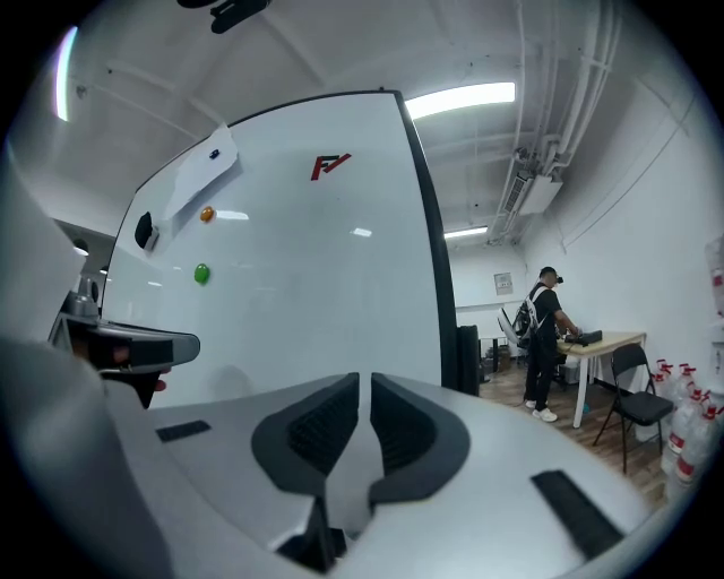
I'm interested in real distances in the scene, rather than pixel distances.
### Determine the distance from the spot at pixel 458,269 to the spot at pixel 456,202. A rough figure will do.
6 feet

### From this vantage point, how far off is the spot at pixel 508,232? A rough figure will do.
11 feet

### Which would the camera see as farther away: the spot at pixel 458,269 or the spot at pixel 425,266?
the spot at pixel 458,269

